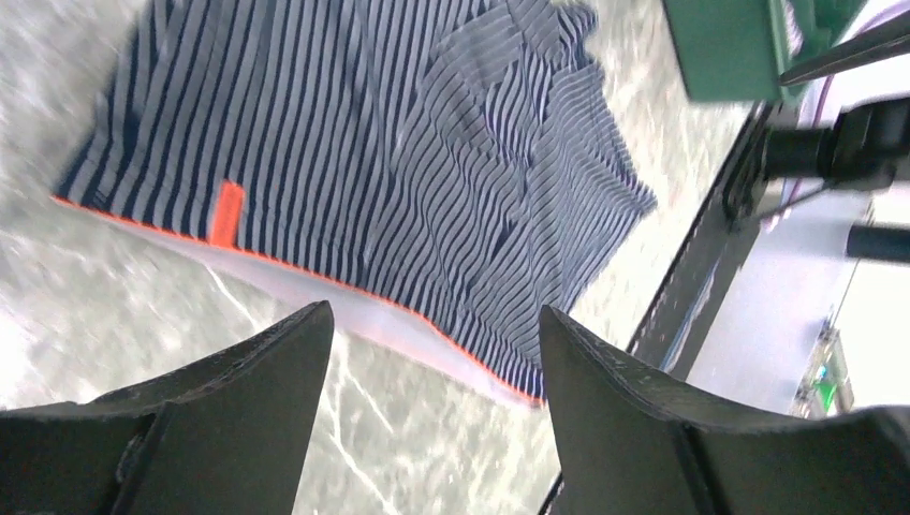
Prompt: Tell me whether the jaws would still fall short of the striped cloth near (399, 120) once pushed 3.7 in along their axis. Yes or no?
Response: yes

Prompt: Relative to my gripper, is the striped cloth on the left or the right? Tell me briefly.
Response: Easy: left.

